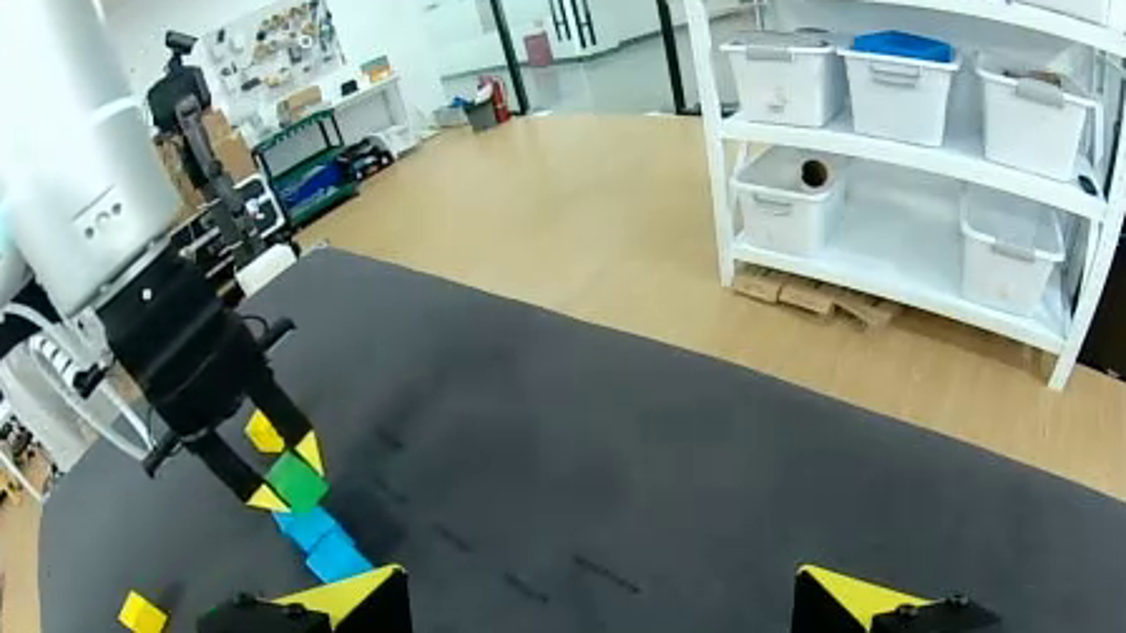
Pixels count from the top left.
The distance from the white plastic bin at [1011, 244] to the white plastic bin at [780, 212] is 65 centimetres.
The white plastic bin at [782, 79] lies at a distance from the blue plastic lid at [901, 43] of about 34 centimetres.
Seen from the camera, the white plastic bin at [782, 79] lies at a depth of 112 centimetres.
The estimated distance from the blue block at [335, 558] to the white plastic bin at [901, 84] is 132 centimetres.
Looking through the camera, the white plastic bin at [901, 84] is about 94 centimetres away.
